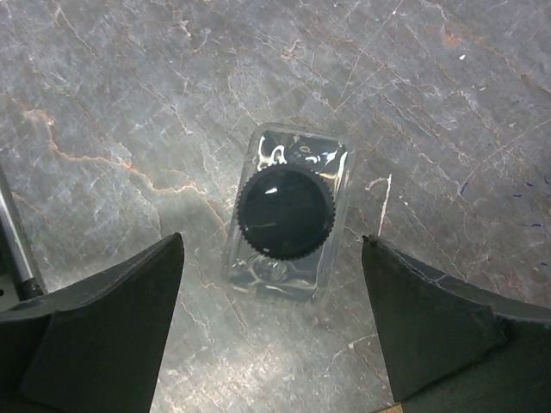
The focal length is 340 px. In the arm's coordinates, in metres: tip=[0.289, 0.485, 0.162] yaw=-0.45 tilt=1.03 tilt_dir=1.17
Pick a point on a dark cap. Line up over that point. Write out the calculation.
Dark cap: at (286, 212)
Where the gripper would land: (271, 245)
Error right in the image ≈ 0.008 m
Error up in the image ≈ 0.011 m
Image right, in the arm's axes = (cos(yaw), sin(yaw)) = (cos(-0.45), sin(-0.45)) = (0.900, -0.435)
Image up, in the arm's axes = (-sin(yaw), cos(yaw)) = (0.435, 0.900)
Move = error right × image right + error up × image up = 0.008 × (0.900, -0.435) + 0.011 × (0.435, 0.900) = (0.012, 0.006) m
Target = tip + move = (0.289, 0.485) + (0.012, 0.006) = (0.301, 0.491) m
Distance to move = √(0.012² + 0.006²) = 0.013 m
Lined up before moving (within 0.02 m)? 0.013 < 0.02, so yes
